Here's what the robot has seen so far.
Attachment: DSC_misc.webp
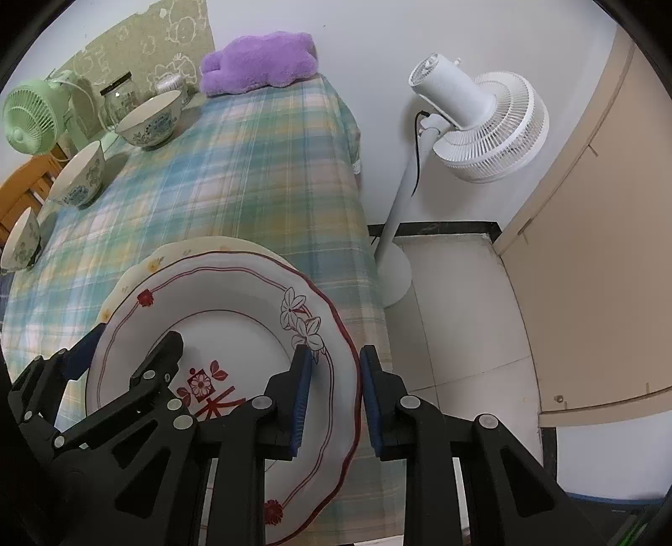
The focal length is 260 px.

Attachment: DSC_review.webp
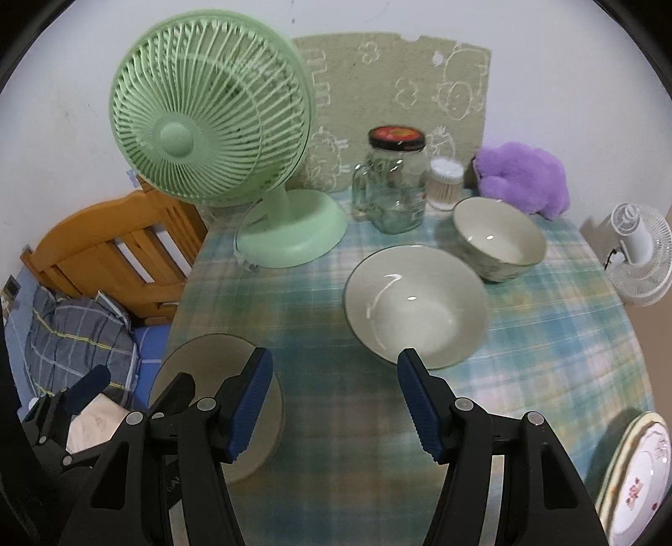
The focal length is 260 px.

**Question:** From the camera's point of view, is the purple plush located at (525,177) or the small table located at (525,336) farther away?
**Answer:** the purple plush

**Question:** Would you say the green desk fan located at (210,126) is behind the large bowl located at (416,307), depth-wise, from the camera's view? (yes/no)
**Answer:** no

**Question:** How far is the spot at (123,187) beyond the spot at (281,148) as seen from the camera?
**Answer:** 185 mm

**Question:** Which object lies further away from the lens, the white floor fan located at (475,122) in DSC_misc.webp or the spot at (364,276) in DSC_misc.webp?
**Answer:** the white floor fan located at (475,122) in DSC_misc.webp

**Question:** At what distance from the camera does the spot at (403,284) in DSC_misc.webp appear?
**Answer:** 969 mm

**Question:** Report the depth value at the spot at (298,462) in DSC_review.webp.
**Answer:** 190 mm

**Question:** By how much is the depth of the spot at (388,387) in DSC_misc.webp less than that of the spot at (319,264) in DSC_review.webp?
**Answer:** 247 mm

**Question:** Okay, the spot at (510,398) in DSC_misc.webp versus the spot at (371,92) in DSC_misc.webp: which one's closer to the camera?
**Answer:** the spot at (371,92) in DSC_misc.webp

